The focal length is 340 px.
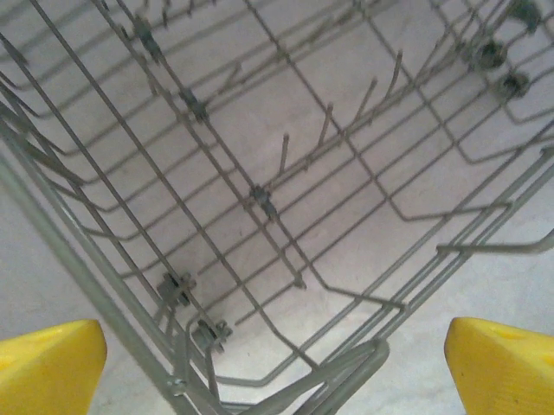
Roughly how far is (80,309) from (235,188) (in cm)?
18.0

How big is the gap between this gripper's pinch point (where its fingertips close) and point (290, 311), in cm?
25.6

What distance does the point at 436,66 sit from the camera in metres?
0.422

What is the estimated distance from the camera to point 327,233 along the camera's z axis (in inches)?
14.26

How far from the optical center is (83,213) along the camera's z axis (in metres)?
0.311

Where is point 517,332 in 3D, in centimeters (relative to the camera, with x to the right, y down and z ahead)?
(5.8, 2.9, 7.9)

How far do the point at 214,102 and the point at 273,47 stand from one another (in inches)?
3.79

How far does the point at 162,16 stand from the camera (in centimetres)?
35.5

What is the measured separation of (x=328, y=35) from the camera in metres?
0.398

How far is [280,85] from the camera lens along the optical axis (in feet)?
1.230

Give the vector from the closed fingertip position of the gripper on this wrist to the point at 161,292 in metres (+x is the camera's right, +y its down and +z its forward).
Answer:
(-0.103, 0.042, 0.220)

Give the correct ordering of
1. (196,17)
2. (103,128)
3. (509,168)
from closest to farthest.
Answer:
1. (103,128)
2. (196,17)
3. (509,168)

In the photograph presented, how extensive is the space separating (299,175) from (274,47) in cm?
15.0

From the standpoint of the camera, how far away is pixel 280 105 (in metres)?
0.371

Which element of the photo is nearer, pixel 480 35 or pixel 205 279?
pixel 205 279

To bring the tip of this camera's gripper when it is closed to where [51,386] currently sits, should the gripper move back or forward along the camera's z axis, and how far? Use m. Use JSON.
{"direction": "back", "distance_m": 0.020}

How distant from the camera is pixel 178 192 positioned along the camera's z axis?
33.4cm

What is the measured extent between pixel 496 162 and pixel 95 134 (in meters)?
0.463

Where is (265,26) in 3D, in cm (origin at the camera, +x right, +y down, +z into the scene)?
(-0.8, -20.4, 37.7)

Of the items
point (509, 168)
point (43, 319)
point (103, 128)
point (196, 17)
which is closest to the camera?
point (43, 319)

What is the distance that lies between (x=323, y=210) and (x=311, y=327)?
12.1 cm

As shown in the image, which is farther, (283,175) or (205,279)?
(283,175)

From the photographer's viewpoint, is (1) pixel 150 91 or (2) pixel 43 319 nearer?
(2) pixel 43 319

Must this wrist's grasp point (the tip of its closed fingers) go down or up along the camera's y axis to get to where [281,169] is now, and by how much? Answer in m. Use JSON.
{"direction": "up", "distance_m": 0.077}

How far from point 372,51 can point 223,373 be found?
394 mm

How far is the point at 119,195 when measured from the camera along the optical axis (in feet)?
1.044

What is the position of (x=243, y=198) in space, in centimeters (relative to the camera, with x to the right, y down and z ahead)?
(-2.9, -1.0, 34.8)
